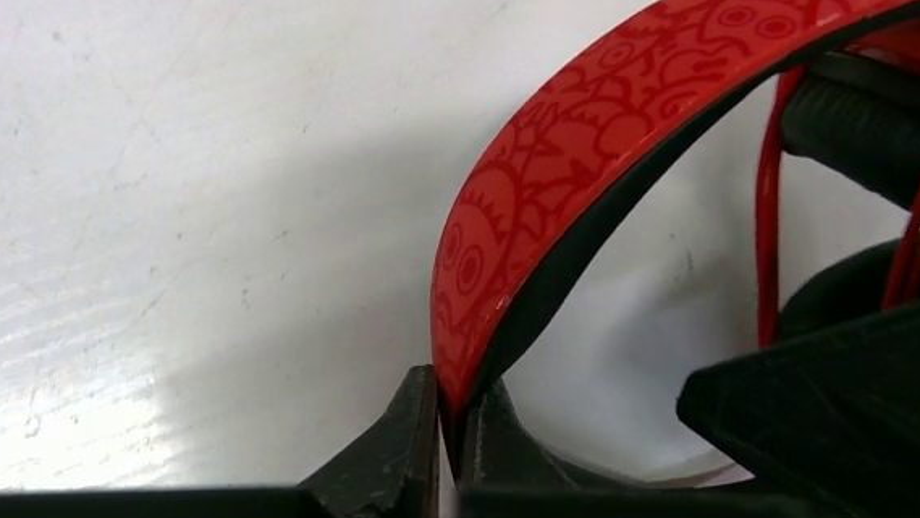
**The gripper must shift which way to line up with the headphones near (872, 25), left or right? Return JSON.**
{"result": "right"}

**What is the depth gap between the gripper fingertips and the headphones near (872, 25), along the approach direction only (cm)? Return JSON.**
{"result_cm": 2.3}

